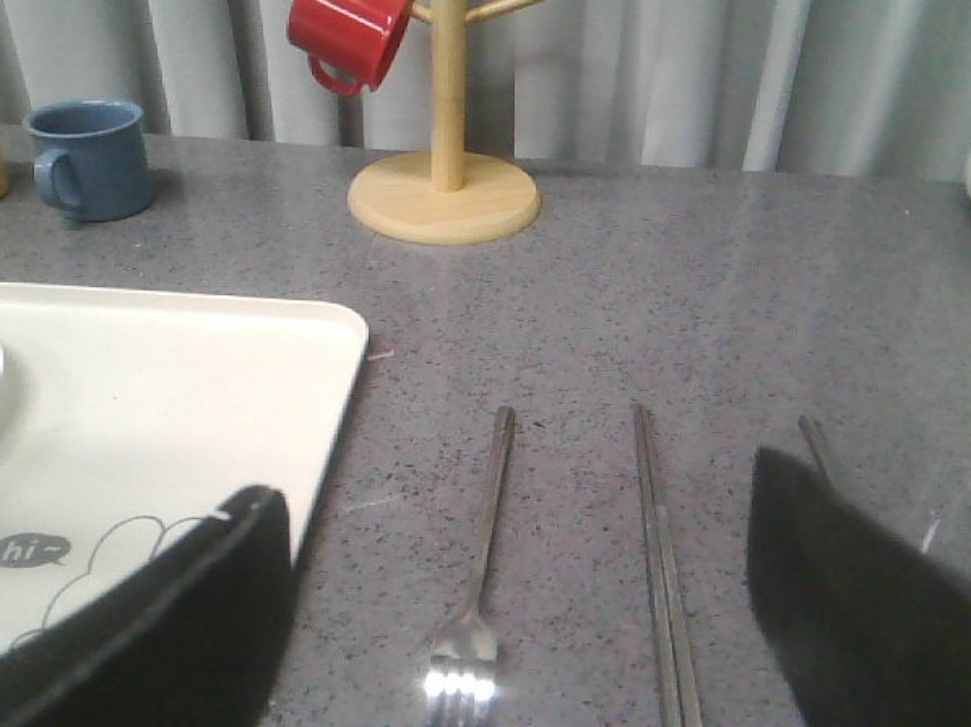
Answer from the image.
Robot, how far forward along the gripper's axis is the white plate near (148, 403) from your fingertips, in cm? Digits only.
26.9
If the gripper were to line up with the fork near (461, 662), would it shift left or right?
left
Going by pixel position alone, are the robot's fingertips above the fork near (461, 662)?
yes
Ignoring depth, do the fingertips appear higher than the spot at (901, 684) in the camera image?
yes
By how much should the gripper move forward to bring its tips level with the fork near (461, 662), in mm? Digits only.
139
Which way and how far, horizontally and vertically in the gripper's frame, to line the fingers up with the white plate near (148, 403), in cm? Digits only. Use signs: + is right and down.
(-18.9, 11.3)
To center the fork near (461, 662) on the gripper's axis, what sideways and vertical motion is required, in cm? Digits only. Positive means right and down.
(-2.2, 15.6)
